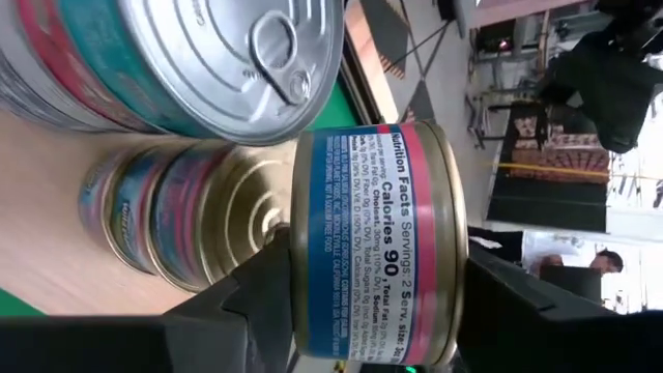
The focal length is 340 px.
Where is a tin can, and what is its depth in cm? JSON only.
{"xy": [141, 176], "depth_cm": 16.6}
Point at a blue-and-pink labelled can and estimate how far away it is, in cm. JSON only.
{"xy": [190, 171], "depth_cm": 14.6}
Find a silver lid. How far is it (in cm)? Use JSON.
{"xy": [242, 56], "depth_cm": 9.8}
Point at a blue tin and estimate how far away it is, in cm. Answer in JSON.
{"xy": [99, 35], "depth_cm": 8.3}
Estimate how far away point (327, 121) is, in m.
0.657
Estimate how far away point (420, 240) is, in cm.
8.4
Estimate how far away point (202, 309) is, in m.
0.060
